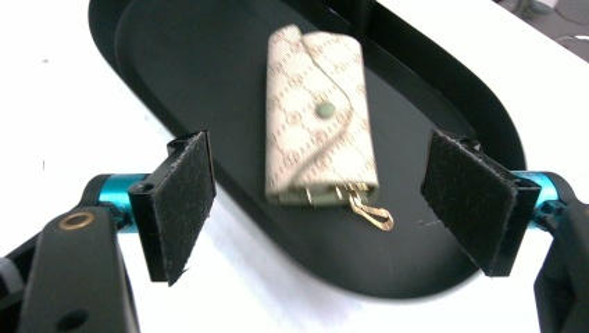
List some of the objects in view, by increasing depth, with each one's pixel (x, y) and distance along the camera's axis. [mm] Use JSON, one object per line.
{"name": "beige patterned wallet", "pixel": [320, 150], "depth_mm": 155}
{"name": "black oval tray", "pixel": [199, 65], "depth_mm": 210}

